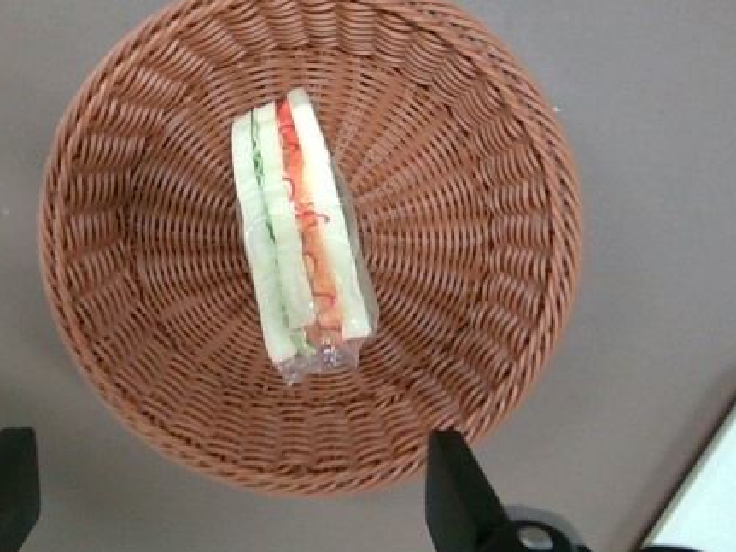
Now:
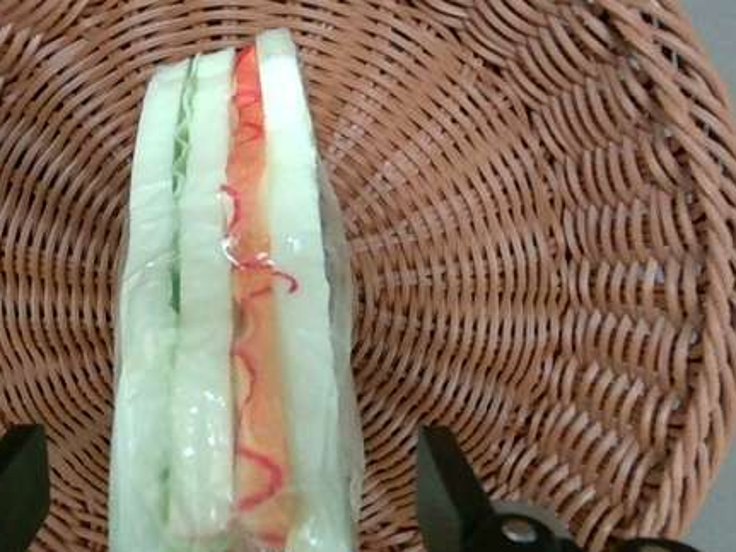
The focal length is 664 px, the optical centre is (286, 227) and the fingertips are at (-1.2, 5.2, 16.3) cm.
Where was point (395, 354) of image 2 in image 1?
[393, 259]
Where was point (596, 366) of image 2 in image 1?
[510, 247]
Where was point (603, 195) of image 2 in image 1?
[495, 149]
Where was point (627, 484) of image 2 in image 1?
[531, 309]
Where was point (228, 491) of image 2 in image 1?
[312, 308]
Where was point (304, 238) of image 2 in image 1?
[329, 196]
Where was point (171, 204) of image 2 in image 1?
[259, 191]
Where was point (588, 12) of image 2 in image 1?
[460, 56]
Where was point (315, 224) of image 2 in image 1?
[333, 189]
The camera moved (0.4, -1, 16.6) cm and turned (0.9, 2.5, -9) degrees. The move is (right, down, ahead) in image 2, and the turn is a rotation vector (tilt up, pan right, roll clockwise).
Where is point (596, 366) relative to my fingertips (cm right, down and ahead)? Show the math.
In image 1: (510, 247)
Lens distortion: small
Without the rotation = (510, 247) rotated by (-0.9, -2.5, 9) degrees = (472, 289)
Disparity in x = 472 − 596 = -124 px
Pixels from centre = 472 − 286 = 186 px
Depth = (focal length × move right − pixels from centre × move ahead) ÷ disparity = (664 × 0.4 − 186 × 16.6) ÷ (-124) = (265.6 − 3087.6) ÷ (-124) = -2822 ÷ (-124) = 22.8 cm
Right of the camera = (x − centre x) × depth ÷ focal length = (596 − 286) × 22.8 ÷ 664 = 10.6 cm
Down from the camera = (y − centre y) × depth ÷ focal length = (366 − 227) × 22.8 ÷ 664 = 4.8 cm
Offset = (right, down, depth) − fingertips = (10.6, 4.8, 22.8) − (-1.2, 5.2, 16.3) = (11.8, -0.4, 6.5) cm
If I closed now, would that point be between the fingertips? no
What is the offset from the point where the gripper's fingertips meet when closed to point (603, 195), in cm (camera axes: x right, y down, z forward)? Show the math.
In image 1: (495, 149)
Lens distortion: small
Without the rotation = (495, 149) rotated by (-0.9, -2.5, 9) degrees = (472, 191)
Disparity in x = 472 − 603 = -131 px
Pixels from centre = 472 − 286 = 186 px
Depth = (focal length × move right − pixels from centre × move ahead) ÷ disparity = (664 × 0.4 − 186 × 16.6) ÷ (-131) = (265.6 − 3087.6) ÷ (-131) = -2822 ÷ (-131) = 21.5 cm
Right of the camera = (x − centre x) × depth ÷ focal length = (603 − 286) × 21.5 ÷ 664 = 10.3 cm
Down from the camera = (y − centre y) × depth ÷ focal length = (195 − 227) × 21.5 ÷ 664 = -1.0 cm
Offset = (right, down, depth) − fingertips = (10.3, -1.0, 21.5) − (-1.2, 5.2, 16.3) = (11.5, -6.2, 5.2) cm
If I closed now, would that point be between the fingertips? no
